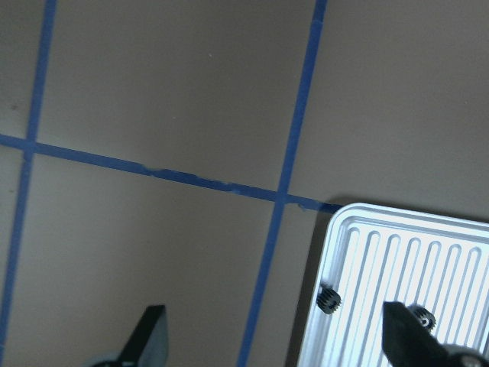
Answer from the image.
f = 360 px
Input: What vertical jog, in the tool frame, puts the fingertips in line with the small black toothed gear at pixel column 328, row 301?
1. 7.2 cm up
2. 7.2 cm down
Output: 2. 7.2 cm down
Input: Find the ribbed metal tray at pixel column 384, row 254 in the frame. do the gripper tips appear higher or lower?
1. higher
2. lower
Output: 2. lower
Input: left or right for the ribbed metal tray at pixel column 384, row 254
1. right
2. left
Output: 1. right
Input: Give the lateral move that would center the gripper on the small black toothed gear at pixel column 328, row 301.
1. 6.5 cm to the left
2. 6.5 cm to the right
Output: 2. 6.5 cm to the right
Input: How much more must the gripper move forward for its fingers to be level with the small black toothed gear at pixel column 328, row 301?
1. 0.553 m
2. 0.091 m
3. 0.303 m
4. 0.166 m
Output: 4. 0.166 m
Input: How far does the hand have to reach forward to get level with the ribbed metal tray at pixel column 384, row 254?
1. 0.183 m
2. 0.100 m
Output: 1. 0.183 m
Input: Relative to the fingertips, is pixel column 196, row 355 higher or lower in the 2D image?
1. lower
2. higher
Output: 1. lower
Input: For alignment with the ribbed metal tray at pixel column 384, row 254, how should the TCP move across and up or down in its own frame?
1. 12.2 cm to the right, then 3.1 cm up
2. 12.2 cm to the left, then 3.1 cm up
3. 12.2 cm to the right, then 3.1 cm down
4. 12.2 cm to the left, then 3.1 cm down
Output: 3. 12.2 cm to the right, then 3.1 cm down
